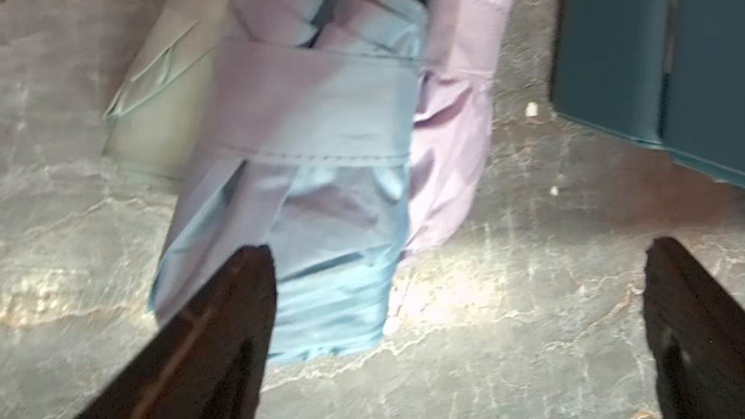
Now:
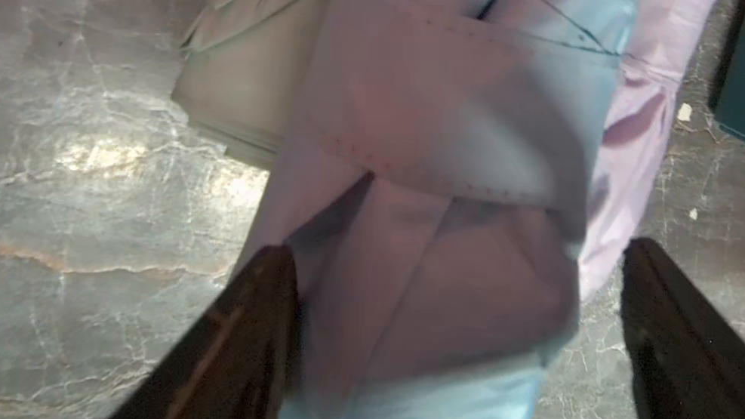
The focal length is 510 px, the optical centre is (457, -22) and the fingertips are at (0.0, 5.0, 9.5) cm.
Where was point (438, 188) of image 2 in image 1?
[290, 161]
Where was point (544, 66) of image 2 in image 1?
[354, 71]
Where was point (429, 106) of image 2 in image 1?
[279, 109]
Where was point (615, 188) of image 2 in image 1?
[439, 157]
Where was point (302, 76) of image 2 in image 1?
[202, 120]
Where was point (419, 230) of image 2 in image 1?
[279, 190]
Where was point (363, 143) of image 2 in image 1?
[239, 142]
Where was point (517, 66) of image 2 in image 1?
[336, 74]
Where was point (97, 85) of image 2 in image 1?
[39, 162]
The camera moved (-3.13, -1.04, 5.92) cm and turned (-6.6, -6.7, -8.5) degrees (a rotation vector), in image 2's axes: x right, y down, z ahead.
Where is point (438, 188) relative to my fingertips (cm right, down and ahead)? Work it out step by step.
Match in image 1: (290, 161)
Lens distortion: small
With the camera's turn undone = (290, 161) rotated by (6.6, 6.7, 8.5) degrees = (339, 72)
Parallax in y = 72 - 188 = -116 px
Pixels from centre = 72 - (-22) = 94 px
Depth = (focal length × move down - pixels from centre × move ahead) / parallax = (510 × (-1.04) - 94 × 5.92) / (-116) = (-530.4 - 556.48) / (-116) = -1086.88 / (-116) = 9.4 cm
Right of the camera ≈ -0.3 cm
Down from the camera ≈ 3.6 cm
Offset = (right, down, depth) - fingertips = (-0.3, 3.6, 9.4) - (0.0, 5.0, 9.5) = (-0.3, -1.4, -0.1) cm
Between the fingers? maybe
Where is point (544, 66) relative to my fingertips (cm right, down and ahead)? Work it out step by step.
Match in image 1: (354, 71)
Lens distortion: small
With the camera's turn undone = (354, 71) rotated by (6.6, 6.7, 8.5) degrees = (408, -1)
Parallax in x = 408 - 544 = -136 px
Pixels from centre = 408 - 457 = -49 px
Depth = (focal length × move right - pixels from centre × move ahead) / parallax = (510 × (-3.13) - (-49) × 5.92) / (-136) = (-1596.3 - (-290.08)) / (-136) = -1306.22 / (-136) = 9.6 cm
Right of the camera = (x - centre x) × depth / focal length = (544 - 457) × 9.6 / 510 = 1.6 cm
Down from the camera = (y - centre y) × depth / focal length = (66 - (-22)) × 9.6 / 510 = 1.7 cm
Offset = (right, down, depth) - fingertips = (1.6, 1.7, 9.6) - (0.0, 5.0, 9.5) = (1.6, -3.3, 0.1) cm
Between the fingers? no
